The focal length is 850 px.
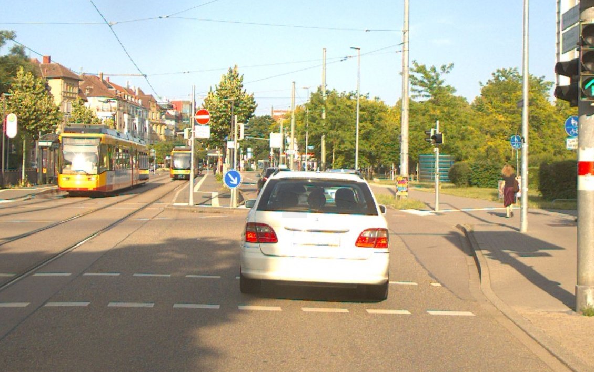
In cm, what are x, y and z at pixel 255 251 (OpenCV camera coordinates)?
(-45, 66, 910)

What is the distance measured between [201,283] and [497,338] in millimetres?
4328

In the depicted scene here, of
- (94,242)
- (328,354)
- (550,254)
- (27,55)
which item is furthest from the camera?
(27,55)

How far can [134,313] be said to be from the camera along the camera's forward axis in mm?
8654

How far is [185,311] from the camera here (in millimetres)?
8879

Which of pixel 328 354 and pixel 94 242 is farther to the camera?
pixel 94 242

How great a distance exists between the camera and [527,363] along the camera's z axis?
22.7ft

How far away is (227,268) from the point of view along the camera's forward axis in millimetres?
12874

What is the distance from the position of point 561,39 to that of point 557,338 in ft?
10.6

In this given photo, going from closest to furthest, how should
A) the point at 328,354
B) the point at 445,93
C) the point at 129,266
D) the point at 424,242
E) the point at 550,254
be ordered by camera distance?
the point at 328,354
the point at 129,266
the point at 550,254
the point at 424,242
the point at 445,93

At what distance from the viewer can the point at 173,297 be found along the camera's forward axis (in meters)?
9.78

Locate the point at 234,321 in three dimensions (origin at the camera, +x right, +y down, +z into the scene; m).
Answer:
(-0.63, 1.29, 8.55)

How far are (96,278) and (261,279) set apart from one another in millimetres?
3174

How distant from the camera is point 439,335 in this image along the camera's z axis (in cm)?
801

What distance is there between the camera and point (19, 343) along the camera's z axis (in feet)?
23.6

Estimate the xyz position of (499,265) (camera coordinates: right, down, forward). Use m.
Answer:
(3.20, 1.20, 13.57)

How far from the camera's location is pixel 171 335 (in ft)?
25.1

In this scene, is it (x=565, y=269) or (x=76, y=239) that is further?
(x=76, y=239)

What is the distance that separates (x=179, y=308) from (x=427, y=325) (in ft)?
8.50

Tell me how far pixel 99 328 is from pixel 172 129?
2570 centimetres

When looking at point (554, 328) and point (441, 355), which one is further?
point (554, 328)

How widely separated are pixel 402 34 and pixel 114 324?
35586 mm

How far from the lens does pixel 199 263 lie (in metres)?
13.5
